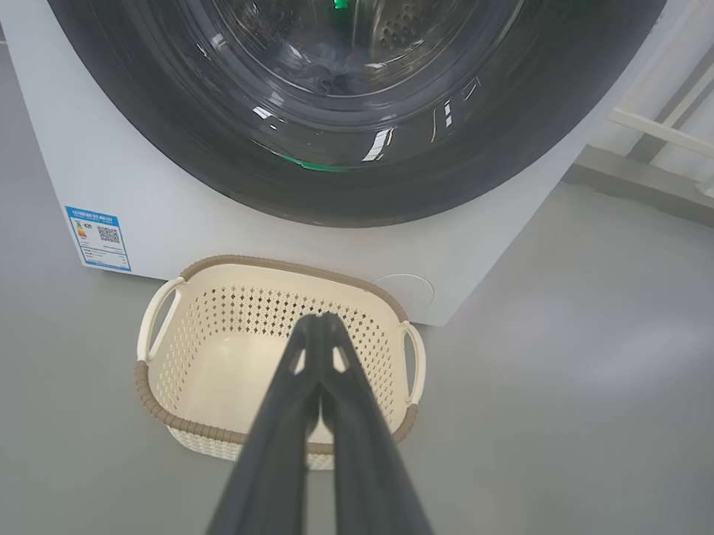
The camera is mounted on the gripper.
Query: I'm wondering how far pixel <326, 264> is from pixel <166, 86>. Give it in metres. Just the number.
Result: 0.280
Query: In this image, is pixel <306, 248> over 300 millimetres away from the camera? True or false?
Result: true
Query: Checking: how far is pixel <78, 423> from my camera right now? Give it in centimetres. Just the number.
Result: 37.7
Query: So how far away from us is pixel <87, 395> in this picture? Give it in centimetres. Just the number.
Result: 39.8
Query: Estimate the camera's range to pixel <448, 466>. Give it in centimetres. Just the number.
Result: 46.7
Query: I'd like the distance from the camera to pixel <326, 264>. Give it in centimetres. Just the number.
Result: 49.2
